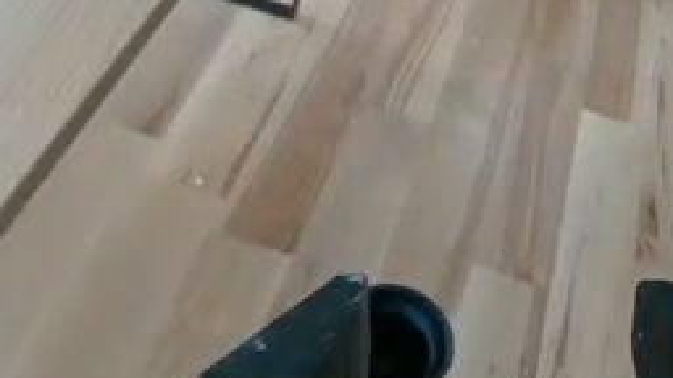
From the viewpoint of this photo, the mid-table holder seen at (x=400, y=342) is 229mm away.
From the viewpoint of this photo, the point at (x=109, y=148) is 464mm away.
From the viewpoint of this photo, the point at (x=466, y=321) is 425mm away.
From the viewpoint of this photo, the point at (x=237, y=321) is 410mm away.
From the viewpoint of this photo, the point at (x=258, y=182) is 463mm away.
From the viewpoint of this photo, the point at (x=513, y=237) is 462mm away.
